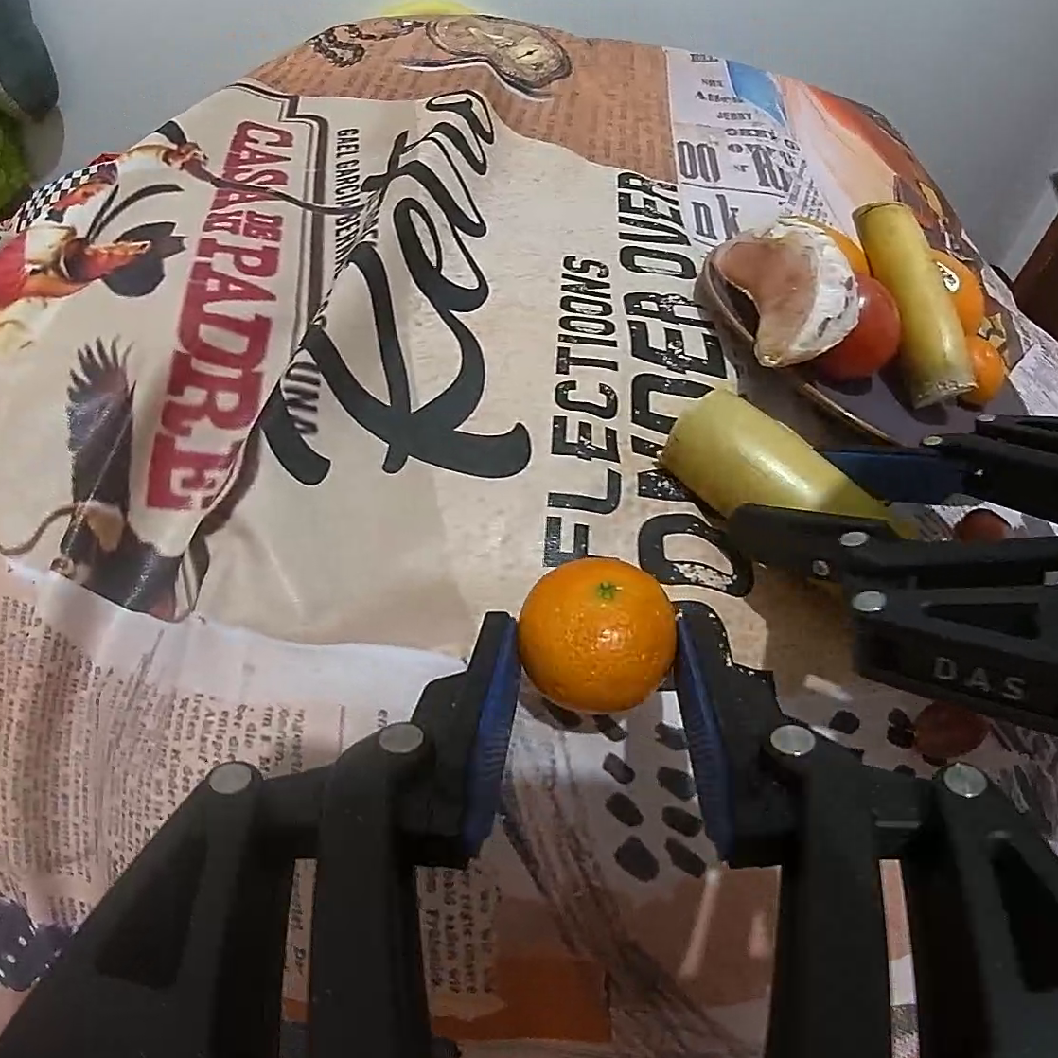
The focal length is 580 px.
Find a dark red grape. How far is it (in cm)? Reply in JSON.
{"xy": [983, 525], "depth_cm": 20.2}
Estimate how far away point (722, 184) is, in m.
0.36
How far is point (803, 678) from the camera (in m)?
0.16
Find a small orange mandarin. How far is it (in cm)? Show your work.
Pixel: (597, 634)
Edge pixels: (518, 635), (676, 635)
Span in pixels = 676 - 518 = 158 px
True span ≈ 3.1 cm
Distance = focal length · true span / span in pixels = 580 · 3.1 / 158 = 11.4 cm
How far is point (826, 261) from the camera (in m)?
0.20
